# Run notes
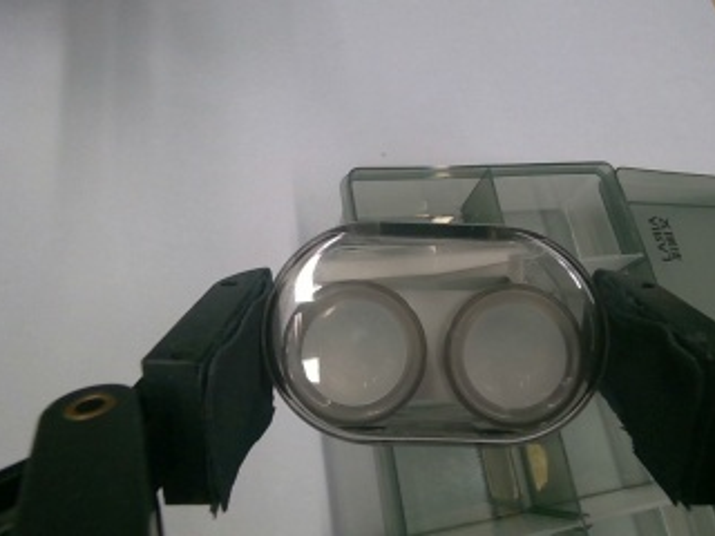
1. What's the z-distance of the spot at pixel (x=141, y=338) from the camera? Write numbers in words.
Twenty-one centimetres
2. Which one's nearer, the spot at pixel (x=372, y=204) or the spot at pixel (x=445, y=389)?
The spot at pixel (x=445, y=389)
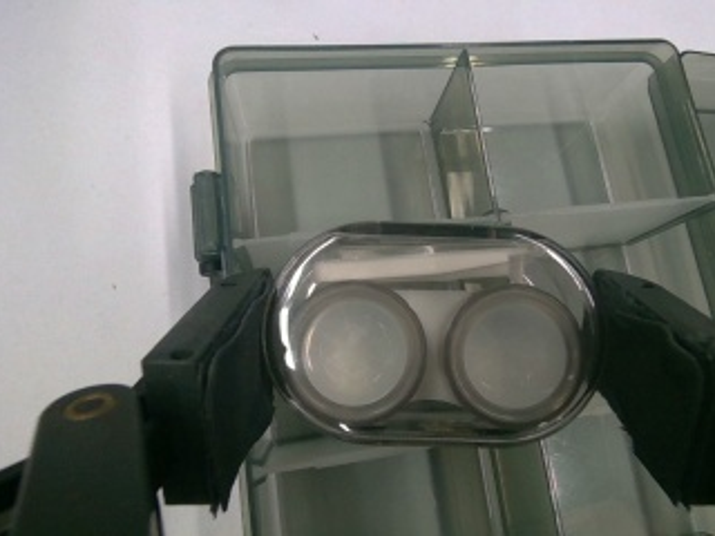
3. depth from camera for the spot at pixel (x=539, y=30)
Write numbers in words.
Eighteen centimetres
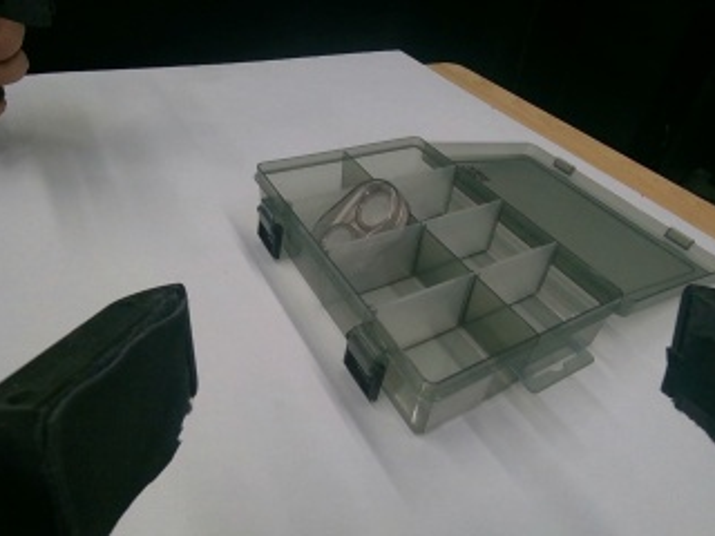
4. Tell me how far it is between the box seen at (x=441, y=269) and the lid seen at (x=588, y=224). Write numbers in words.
Sixteen centimetres
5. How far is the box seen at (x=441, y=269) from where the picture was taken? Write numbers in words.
Twenty-eight centimetres
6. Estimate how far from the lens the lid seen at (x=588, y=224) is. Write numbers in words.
Thirty-six centimetres
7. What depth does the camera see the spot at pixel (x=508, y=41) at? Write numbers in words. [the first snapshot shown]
Thirty-one centimetres
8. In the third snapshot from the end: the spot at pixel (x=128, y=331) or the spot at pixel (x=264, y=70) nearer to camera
The spot at pixel (x=128, y=331)
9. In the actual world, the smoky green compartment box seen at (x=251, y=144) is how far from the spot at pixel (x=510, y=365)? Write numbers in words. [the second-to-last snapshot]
Twelve centimetres
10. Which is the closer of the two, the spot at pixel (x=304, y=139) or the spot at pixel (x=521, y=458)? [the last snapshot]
The spot at pixel (x=521, y=458)
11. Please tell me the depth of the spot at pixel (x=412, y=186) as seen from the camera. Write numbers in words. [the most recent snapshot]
Thirty-three centimetres
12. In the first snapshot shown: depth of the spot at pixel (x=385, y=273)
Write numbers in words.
Eight centimetres
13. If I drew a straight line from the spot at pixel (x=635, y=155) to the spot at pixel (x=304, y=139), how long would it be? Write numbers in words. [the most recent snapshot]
One hundred twenty-eight centimetres
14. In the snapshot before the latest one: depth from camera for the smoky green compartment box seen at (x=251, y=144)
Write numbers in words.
Sixteen centimetres
